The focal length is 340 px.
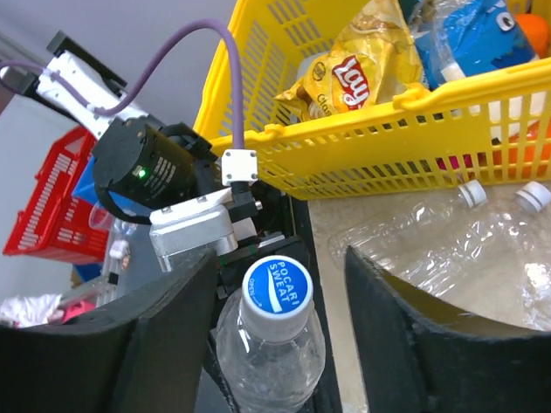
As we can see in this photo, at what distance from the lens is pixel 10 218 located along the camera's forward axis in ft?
6.38

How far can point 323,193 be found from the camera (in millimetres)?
567

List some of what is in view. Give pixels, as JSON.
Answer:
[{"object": "red basket", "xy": [50, 206]}]

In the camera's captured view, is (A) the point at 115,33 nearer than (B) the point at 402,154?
No

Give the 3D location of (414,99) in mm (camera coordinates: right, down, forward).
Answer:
(116, -89, 285)

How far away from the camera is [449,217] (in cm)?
46.2

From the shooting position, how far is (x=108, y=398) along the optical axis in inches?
2.42

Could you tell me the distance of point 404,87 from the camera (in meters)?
0.39

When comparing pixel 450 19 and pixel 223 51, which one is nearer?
pixel 450 19

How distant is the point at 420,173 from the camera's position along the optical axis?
0.44 meters

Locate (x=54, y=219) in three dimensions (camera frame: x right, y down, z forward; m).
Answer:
(-0.644, 0.038, 1.004)

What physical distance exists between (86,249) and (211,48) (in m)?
0.76

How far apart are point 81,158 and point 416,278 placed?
1029mm

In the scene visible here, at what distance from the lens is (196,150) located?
1.080 feet

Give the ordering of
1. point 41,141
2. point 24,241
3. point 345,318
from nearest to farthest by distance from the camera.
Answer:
point 345,318 < point 24,241 < point 41,141

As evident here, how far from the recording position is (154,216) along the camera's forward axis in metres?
0.19

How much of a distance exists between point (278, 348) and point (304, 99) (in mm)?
426

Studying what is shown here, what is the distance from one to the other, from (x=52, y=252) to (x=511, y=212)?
1173mm
